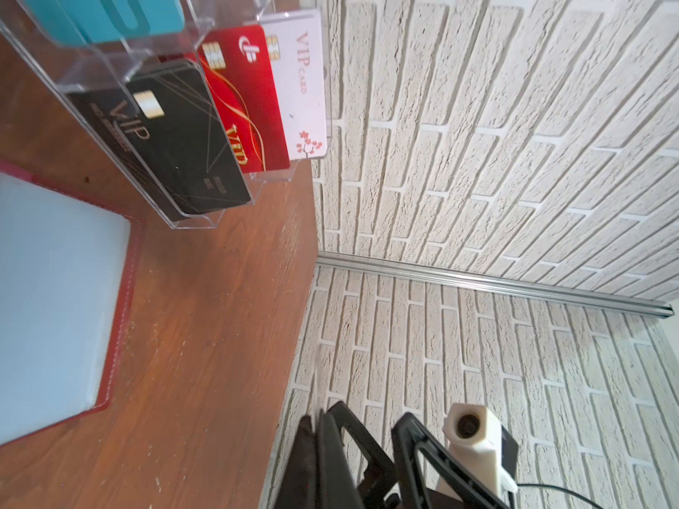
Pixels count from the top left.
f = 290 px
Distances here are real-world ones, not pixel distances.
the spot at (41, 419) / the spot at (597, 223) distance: 869 mm
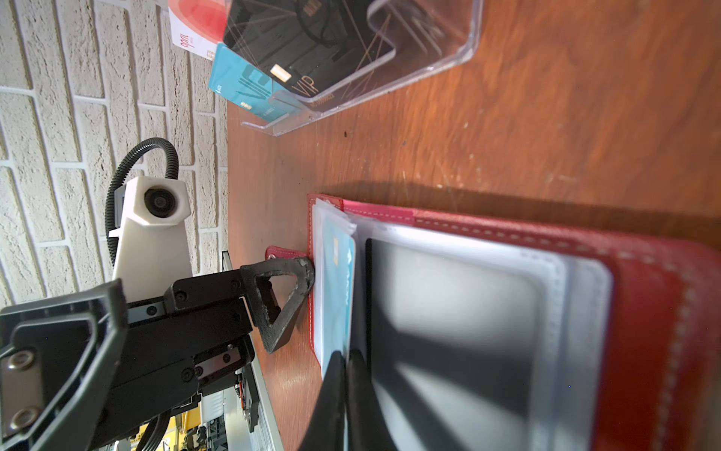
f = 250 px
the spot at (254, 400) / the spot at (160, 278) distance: 281 mm
